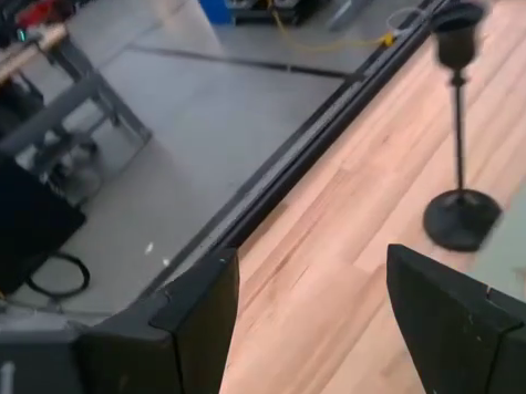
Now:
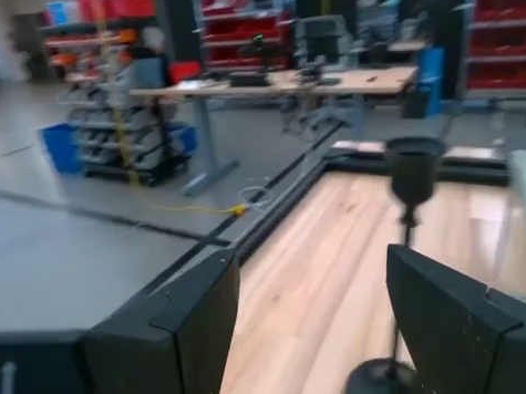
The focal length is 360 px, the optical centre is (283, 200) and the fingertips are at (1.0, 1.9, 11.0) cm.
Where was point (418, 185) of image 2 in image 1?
[460, 54]
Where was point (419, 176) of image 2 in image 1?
[459, 47]
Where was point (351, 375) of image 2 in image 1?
[429, 204]
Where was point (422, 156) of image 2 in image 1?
[461, 29]
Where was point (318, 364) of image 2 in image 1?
[408, 194]
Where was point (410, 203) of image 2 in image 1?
[455, 68]
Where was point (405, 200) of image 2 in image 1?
[451, 66]
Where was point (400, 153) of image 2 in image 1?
[441, 25]
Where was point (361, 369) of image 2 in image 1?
[437, 199]
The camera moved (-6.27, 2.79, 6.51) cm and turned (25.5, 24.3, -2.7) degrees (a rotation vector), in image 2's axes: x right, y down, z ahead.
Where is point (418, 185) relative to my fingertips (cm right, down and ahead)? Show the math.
In image 1: (460, 54)
Lens distortion: small
Without the rotation = (460, 54) rotated by (-25.5, -24.3, 2.7) degrees = (289, 233)
Shift in x = 289 - 418 = -129 px
Pixels from centre = 289 - 283 = 6 px
Depth = (focal length × move right - pixels from centre × move ahead) / shift = (360 × (-6.27) - 6 × 6.51) / (-129) = (-2257.2 - 39.06) / (-129) = -2296.26 / (-129) = 17.8 cm
Right of the camera = (x - centre x) × depth / focal length = (418 - 283) × 17.8 / 360 = 6.7 cm
Down from the camera = (y - centre y) × depth / focal length = (185 - 200) × 17.8 / 360 = -0.7 cm
Offset = (right, down, depth) - fingertips = (6.7, -0.7, 17.8) - (1.0, 1.9, 11.0) = (5.7, -2.6, 6.8) cm
Would the fingertips close on that exact spot? no
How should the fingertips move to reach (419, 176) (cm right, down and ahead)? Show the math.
In image 1: (459, 47)
Lens distortion: small
Without the rotation = (459, 47) rotated by (-25.5, -24.3, 2.7) degrees = (288, 227)
Shift in x = 288 - 419 = -131 px
Pixels from centre = 288 - 283 = 5 px
Depth = (focal length × move right - pixels from centre × move ahead) / shift = (360 × (-6.27) - 5 × 6.51) / (-131) = (-2257.2 - 32.55) / (-131) = -2289.75 / (-131) = 17.5 cm
Right of the camera = (x - centre x) × depth / focal length = (419 - 283) × 17.5 / 360 = 6.6 cm
Down from the camera = (y - centre y) × depth / focal length = (176 - 200) × 17.5 / 360 = -1.2 cm
Offset = (right, down, depth) - fingertips = (6.6, -1.2, 17.5) - (1.0, 1.9, 11.0) = (5.6, -3.1, 6.5) cm
Would the fingertips close on that exact spot? no
